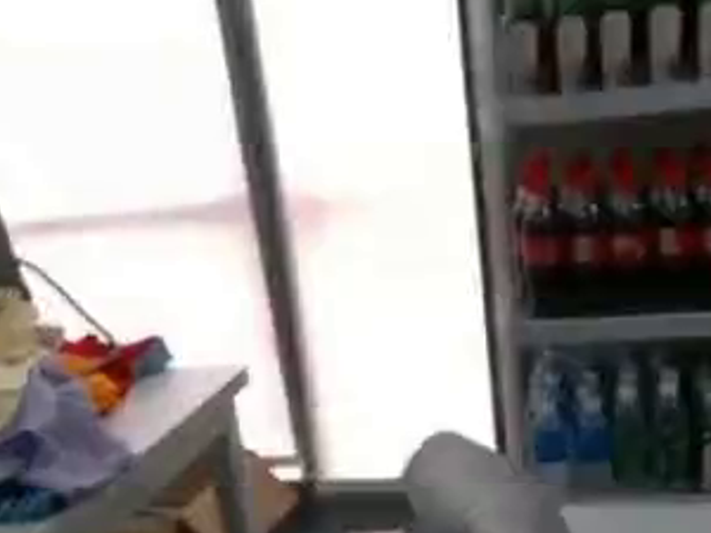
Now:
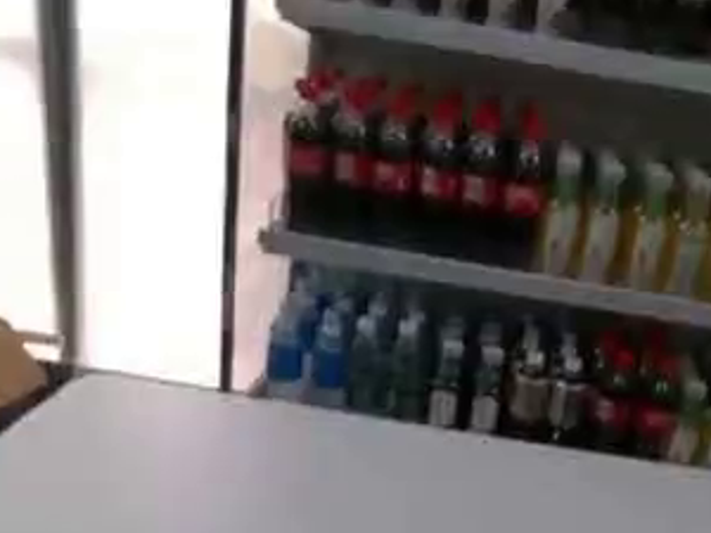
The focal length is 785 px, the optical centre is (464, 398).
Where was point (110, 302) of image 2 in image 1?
[341, 414]
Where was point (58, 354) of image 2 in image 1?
[300, 472]
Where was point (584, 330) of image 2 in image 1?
out of view
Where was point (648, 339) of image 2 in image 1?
out of view
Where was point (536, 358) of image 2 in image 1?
out of view
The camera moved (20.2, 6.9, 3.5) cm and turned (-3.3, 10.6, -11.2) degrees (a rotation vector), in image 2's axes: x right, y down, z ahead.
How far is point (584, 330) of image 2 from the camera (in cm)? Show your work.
In image 1: out of view, so can't triangulate
Depth by eye ≈ 152.1 cm
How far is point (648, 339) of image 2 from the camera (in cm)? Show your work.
In image 1: out of view, so can't triangulate
Depth by eye ≈ 145.3 cm
